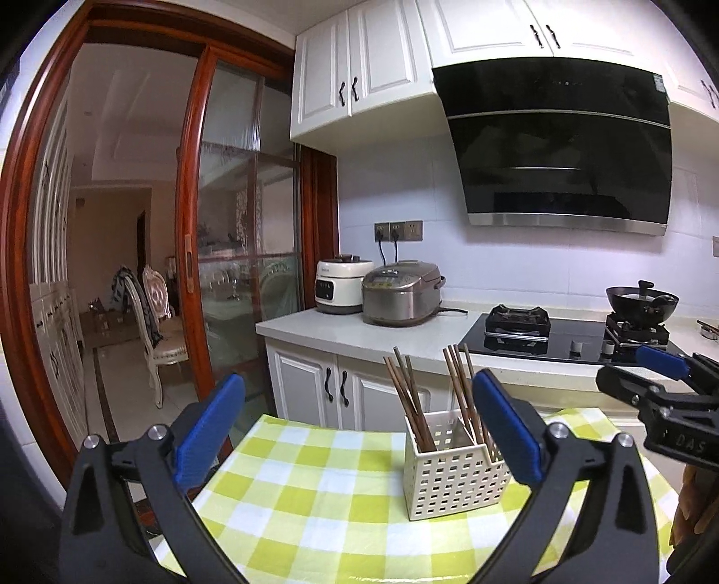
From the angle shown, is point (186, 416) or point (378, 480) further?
point (378, 480)

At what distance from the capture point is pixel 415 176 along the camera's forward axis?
1214mm

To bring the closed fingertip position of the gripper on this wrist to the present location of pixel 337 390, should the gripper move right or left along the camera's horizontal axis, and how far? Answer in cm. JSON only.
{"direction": "left", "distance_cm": 7.2}

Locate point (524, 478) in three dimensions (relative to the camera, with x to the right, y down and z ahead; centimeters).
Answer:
(5.2, 5.8, 6.2)

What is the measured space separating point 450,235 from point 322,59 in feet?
3.483

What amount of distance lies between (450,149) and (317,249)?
87.1cm

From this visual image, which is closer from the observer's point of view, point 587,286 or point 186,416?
point 186,416

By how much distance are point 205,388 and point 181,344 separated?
44.55 inches

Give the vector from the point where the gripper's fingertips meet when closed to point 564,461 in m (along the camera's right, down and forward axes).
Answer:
(0.060, 0.014, -0.077)

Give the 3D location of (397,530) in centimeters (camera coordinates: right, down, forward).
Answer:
(5.2, 31.9, 27.4)

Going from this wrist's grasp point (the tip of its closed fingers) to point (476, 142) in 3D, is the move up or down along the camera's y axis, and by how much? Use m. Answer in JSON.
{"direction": "up", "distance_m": 0.576}

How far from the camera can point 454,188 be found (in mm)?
1122

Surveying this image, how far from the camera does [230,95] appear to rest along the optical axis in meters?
0.958

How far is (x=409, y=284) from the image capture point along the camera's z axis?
924mm

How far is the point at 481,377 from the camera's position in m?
0.105

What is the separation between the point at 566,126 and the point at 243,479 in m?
1.254

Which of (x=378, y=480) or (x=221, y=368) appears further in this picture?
(x=221, y=368)

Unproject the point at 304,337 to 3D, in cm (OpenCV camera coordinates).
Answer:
(-18.1, 14.0, 91.8)

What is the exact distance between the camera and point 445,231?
1183 millimetres

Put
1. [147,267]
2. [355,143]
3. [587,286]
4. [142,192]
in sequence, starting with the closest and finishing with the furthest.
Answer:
[587,286] < [355,143] < [147,267] < [142,192]

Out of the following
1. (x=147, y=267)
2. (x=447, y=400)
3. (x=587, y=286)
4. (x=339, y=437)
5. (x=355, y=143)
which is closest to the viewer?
(x=339, y=437)

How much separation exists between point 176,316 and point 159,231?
5.990 ft

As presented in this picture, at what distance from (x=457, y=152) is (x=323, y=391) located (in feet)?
3.241

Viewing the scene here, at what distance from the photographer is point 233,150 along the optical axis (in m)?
1.050

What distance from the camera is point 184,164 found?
841 mm

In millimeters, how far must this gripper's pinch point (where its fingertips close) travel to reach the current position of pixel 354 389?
775

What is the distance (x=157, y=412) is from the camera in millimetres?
1584
